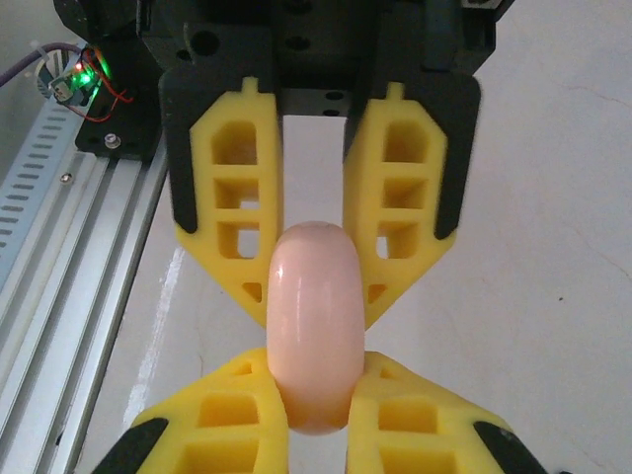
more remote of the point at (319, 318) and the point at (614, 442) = the point at (614, 442)
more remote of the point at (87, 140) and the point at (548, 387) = the point at (87, 140)
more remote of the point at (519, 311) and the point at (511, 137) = the point at (511, 137)
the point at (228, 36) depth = 8.7cm
